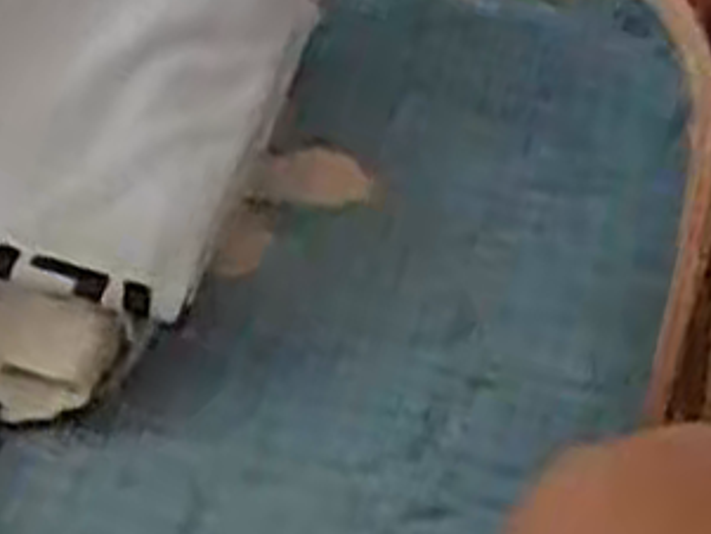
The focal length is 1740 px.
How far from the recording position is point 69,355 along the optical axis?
26.50 inches

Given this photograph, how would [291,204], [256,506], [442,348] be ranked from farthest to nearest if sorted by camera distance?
[291,204]
[442,348]
[256,506]

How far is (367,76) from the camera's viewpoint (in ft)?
2.769

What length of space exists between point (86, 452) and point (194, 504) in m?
0.053

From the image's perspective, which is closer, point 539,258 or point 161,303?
point 161,303

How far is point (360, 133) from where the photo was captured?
2.737 ft

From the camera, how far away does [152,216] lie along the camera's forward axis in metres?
0.766

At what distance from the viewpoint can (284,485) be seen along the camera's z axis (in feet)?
2.122

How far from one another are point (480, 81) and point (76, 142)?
208mm

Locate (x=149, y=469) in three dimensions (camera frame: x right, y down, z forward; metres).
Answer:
(-0.078, 0.076, 0.664)

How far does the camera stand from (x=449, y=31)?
892 mm

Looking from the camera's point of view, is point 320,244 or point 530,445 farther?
point 320,244

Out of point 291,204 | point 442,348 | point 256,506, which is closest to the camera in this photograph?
point 256,506

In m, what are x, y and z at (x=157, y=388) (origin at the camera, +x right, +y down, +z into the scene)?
(-0.077, 0.047, 0.677)

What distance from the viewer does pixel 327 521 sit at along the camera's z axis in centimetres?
63.3

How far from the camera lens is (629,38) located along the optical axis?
87.9cm

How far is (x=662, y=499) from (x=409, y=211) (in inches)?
11.31

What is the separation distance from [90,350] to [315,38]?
0.229 metres

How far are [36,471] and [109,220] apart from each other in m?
0.144

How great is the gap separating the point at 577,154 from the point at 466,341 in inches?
5.35

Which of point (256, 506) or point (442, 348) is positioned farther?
point (442, 348)

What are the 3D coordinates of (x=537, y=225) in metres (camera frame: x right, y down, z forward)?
(0.083, -0.019, 0.789)

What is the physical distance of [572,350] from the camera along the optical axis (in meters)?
0.703
